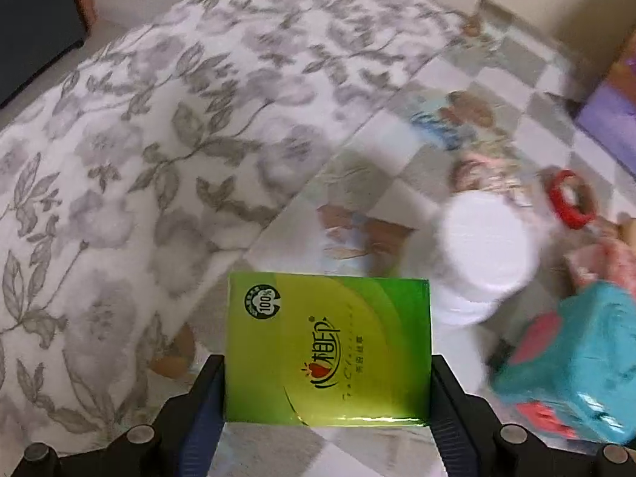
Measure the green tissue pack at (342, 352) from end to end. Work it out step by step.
True size ≈ 6.1 cm
Endpoints: (227, 347), (431, 356)
Size in pixels = √((431 - 227)² + (356 - 347)²) = 204 px
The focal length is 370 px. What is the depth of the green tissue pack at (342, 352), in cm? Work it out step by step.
Depth = focal length · true size / size in pixels = 370 · 6.1 / 204 = 11.1 cm
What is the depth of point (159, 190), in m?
0.259
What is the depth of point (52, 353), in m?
0.205
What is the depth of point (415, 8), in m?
0.397
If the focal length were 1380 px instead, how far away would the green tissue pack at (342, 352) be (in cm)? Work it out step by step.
Depth = focal length · true size / size in pixels = 1380 · 6.1 / 204 = 41.3 cm
